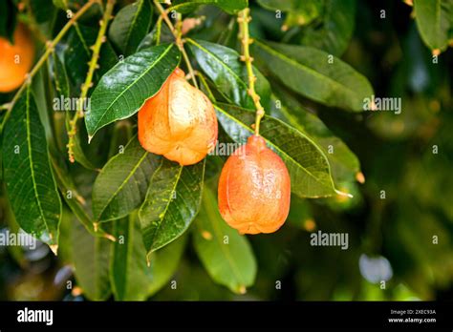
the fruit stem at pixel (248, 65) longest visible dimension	11 cm.
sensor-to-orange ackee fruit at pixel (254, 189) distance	89 cm.
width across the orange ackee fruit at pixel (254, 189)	6 cm.
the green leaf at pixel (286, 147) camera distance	96 cm.
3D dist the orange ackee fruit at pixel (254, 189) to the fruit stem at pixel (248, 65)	13 cm.
